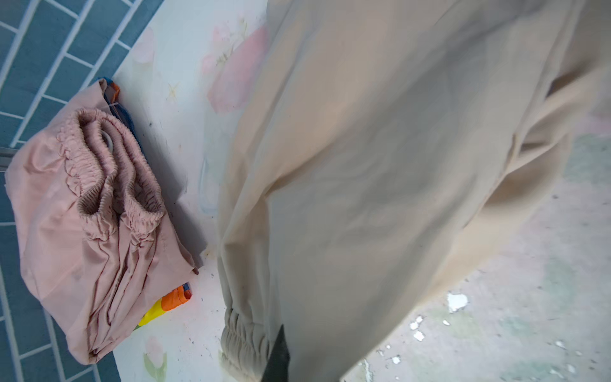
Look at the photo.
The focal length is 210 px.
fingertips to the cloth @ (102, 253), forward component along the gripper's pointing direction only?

0.136 m

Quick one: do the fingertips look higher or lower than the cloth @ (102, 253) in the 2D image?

lower

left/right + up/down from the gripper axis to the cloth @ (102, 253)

left by 0.218 m, down by 0.064 m

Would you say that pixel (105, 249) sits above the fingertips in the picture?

yes

